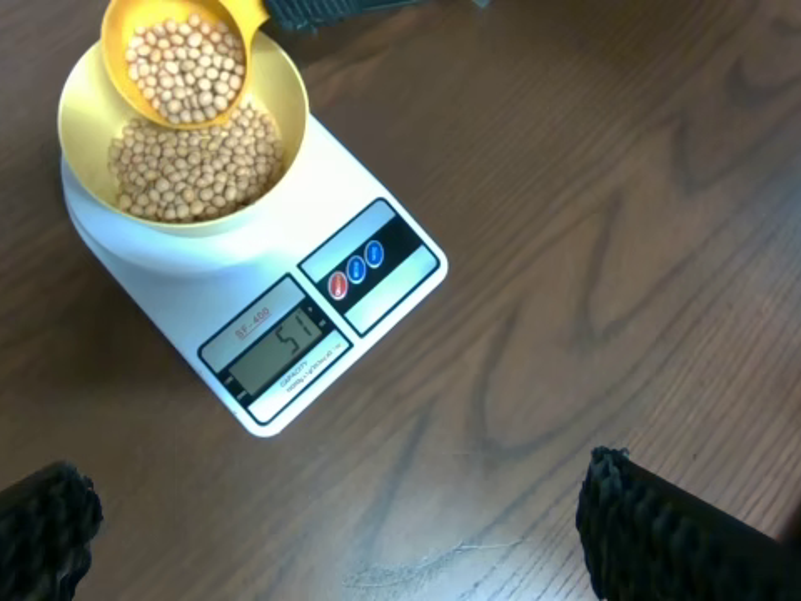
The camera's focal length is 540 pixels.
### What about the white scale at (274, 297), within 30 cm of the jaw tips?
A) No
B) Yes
B) Yes

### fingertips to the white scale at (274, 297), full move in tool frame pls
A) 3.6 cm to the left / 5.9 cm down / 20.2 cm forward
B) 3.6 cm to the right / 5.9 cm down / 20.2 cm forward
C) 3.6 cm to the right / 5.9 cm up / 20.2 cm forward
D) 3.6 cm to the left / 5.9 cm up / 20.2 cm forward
A) 3.6 cm to the left / 5.9 cm down / 20.2 cm forward

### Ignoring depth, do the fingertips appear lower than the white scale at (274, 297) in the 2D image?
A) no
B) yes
B) yes

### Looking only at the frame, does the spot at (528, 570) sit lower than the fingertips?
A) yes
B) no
A) yes

